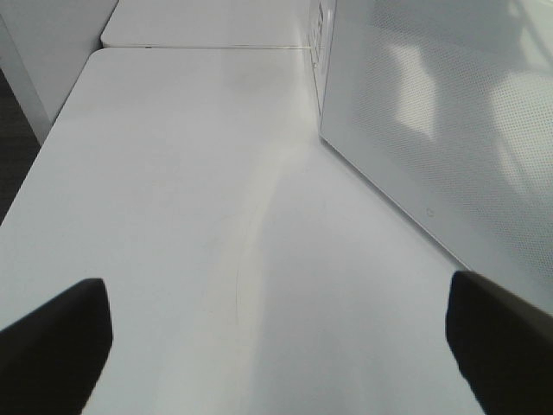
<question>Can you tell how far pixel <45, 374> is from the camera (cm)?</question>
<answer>9.0</answer>
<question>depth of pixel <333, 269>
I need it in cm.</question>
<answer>42.9</answer>
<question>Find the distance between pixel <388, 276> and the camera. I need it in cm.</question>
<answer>42.5</answer>
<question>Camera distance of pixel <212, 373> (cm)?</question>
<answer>35.8</answer>
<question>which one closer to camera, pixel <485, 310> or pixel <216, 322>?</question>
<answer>pixel <485, 310></answer>
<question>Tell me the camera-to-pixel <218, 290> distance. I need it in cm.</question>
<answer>41.2</answer>
